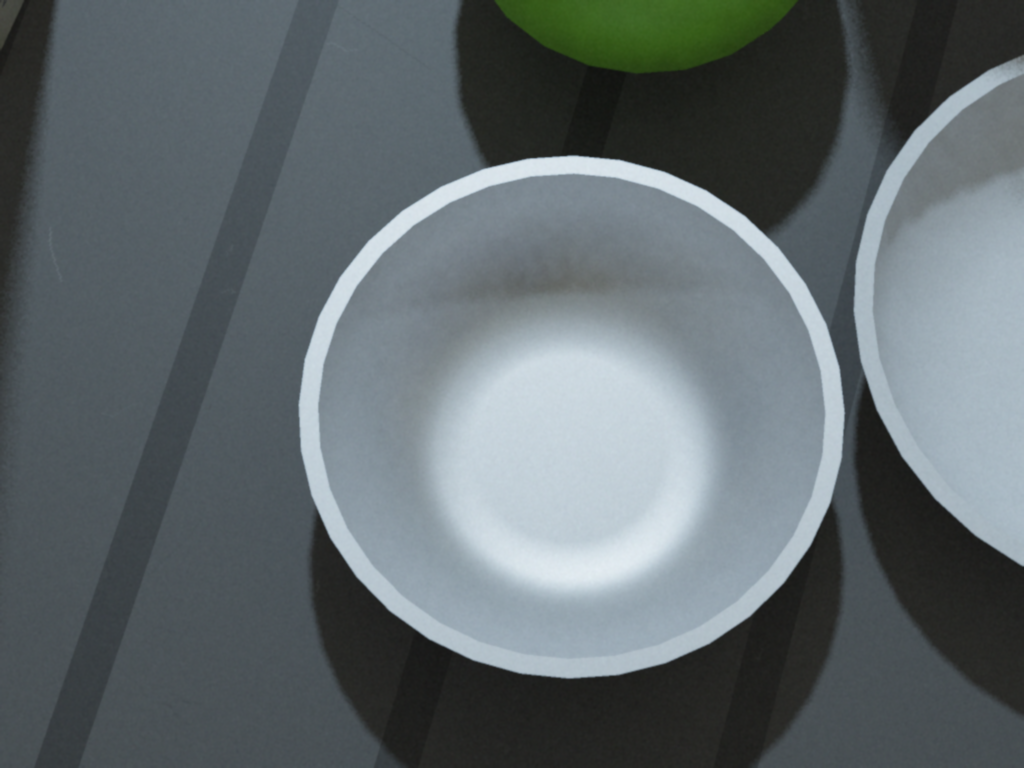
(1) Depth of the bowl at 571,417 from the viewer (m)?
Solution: ~0.443 m.
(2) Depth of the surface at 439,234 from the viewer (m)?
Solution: ~0.435 m.
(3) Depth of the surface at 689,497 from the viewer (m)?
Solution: ~0.438 m.
